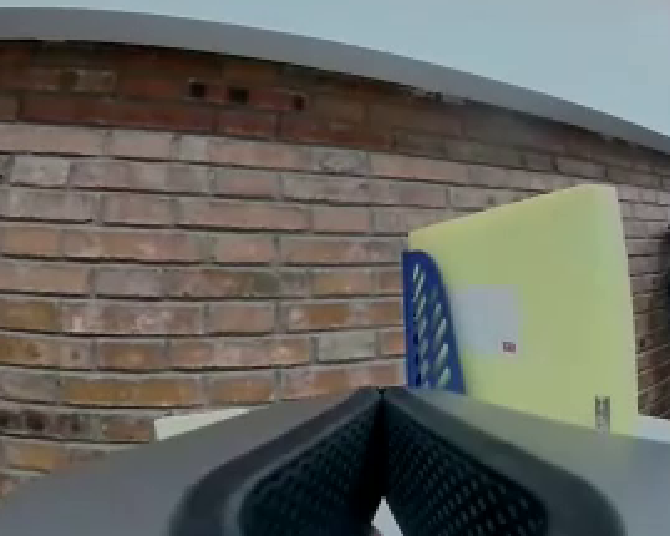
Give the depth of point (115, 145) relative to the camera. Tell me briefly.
The depth is 591 mm.

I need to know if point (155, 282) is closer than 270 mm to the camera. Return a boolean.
false

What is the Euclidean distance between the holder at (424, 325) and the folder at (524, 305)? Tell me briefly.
My estimate is 128 mm.

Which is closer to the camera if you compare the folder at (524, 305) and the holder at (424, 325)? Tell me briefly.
It looks like the folder is nearer.

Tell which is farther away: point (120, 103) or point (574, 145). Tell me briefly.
Point (574, 145).

